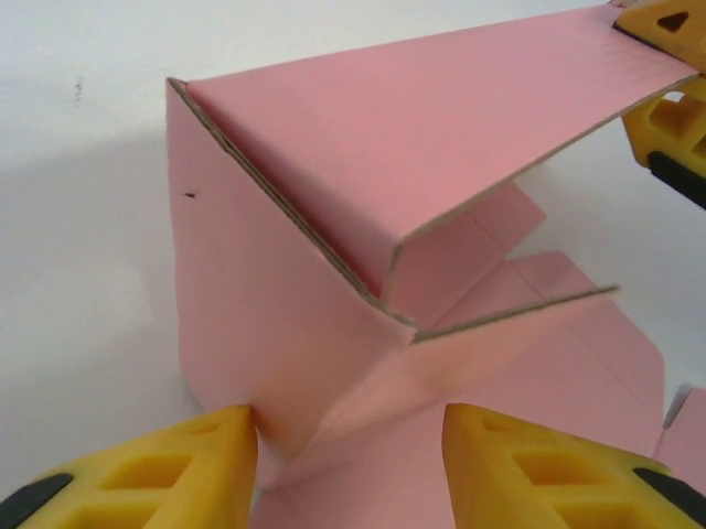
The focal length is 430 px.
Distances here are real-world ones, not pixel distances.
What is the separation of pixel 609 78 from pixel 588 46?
0.016 meters

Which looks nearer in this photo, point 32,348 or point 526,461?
point 526,461

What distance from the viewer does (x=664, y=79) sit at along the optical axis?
0.090 metres

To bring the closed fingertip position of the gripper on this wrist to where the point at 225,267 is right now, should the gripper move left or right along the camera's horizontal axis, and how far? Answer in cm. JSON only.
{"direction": "left", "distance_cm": 2.3}

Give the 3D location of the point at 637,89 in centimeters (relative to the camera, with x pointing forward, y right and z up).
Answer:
(8.6, 5.8, 3.5)

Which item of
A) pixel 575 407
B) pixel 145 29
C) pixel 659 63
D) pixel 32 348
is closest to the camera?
pixel 659 63

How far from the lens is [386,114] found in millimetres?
68

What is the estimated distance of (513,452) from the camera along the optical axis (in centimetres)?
6.9

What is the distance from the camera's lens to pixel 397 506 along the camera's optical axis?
0.137m

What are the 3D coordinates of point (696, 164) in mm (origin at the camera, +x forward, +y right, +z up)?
(104, 85, 24)

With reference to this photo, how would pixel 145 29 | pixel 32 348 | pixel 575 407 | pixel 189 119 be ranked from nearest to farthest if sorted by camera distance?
pixel 189 119, pixel 32 348, pixel 575 407, pixel 145 29

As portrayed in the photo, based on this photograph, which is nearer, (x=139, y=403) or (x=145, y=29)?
(x=139, y=403)

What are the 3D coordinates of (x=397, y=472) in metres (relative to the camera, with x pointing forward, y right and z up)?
(0.142, 0.016, -0.069)

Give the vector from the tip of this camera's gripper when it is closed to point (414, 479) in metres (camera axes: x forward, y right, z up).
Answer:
(0.050, 0.020, -0.037)

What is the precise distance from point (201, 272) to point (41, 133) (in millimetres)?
125

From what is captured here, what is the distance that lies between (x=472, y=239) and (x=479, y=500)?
0.481 ft

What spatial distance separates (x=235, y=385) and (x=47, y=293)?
8.0cm

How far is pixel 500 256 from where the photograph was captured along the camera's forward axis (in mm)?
206

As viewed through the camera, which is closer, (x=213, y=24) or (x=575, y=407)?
(x=575, y=407)

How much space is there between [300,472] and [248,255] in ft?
0.236

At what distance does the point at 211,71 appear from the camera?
0.673ft

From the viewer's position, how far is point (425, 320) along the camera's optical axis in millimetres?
175

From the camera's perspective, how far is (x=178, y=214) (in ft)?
0.262

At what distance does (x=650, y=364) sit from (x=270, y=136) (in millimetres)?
222

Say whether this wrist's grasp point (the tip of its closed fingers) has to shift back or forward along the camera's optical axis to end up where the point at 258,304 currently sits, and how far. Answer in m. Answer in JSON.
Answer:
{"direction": "back", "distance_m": 0.021}

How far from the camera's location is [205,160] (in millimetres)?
65

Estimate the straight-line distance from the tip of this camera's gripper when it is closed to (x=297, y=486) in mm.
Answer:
52
